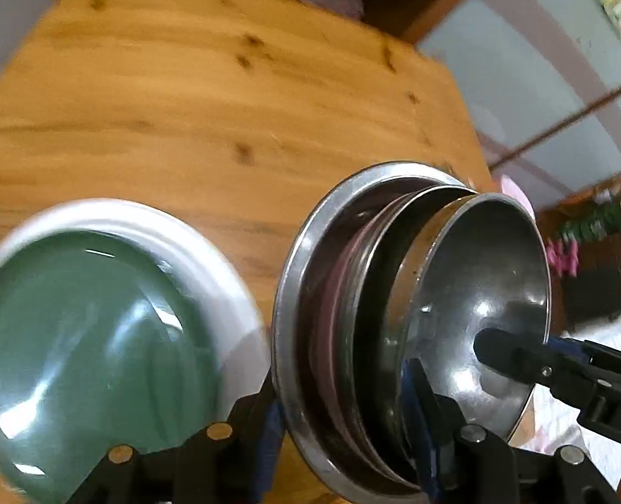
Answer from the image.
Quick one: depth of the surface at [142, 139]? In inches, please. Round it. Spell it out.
Ten inches
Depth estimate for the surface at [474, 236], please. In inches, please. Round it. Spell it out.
Five inches
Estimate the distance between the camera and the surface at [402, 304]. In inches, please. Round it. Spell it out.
Four inches
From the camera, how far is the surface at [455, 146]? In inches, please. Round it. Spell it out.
Eighteen inches
